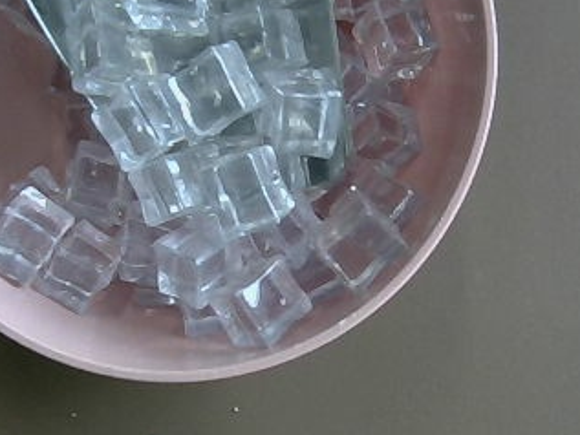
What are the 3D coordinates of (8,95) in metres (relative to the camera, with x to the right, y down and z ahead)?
(-0.109, -0.047, 0.334)

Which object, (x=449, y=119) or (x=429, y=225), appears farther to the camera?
(x=449, y=119)

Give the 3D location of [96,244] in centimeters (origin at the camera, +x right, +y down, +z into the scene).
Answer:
(-7.0, 1.0, 30.4)

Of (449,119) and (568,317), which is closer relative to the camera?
(449,119)

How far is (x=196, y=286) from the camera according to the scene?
28.0cm

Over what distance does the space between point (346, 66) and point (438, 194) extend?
2.42 inches

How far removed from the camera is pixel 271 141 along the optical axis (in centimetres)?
27.2

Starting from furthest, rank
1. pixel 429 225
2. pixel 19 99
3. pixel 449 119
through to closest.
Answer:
pixel 19 99 → pixel 449 119 → pixel 429 225

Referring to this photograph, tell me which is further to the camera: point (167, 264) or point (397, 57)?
point (397, 57)

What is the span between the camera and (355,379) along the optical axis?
34.9 cm

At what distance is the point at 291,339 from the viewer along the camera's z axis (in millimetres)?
266

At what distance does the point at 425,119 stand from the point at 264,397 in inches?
5.16

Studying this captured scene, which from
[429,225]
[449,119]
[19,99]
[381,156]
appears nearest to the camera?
[429,225]

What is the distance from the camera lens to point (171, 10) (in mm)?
275

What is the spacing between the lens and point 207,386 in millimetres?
351

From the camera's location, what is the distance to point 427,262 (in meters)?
0.353

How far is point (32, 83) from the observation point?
0.344m

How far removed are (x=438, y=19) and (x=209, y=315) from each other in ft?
0.428

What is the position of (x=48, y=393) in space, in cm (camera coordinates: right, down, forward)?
(-10.3, 7.5, 35.4)

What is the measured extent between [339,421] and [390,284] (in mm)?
112

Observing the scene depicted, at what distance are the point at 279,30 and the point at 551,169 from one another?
14.2cm

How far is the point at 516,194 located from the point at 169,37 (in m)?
0.162

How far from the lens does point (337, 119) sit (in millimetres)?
271
